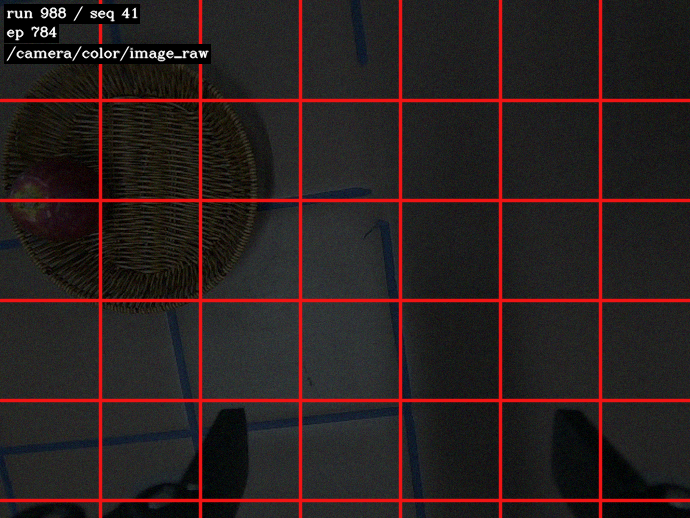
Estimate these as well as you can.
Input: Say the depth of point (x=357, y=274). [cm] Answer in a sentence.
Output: It's about 50.9cm away.
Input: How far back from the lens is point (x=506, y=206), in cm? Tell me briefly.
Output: About 49.3cm.
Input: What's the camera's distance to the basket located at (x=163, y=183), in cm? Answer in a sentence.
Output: It's roughly 49.7cm from the lens.
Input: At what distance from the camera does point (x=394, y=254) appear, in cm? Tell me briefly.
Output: Looks like 50.4cm.
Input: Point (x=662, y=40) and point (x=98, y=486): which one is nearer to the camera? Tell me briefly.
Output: Point (x=662, y=40), it seems.
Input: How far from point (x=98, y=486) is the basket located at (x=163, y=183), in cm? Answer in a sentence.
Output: I'd say 34.7cm.
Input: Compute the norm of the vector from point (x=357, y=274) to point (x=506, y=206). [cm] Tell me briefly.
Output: 16.3cm
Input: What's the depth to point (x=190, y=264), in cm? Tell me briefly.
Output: 50.5cm or so.
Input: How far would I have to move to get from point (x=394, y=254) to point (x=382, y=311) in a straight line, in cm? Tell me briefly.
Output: Looks like 6.0cm.
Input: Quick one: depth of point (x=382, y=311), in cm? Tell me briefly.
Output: Estimated at 51.3cm.
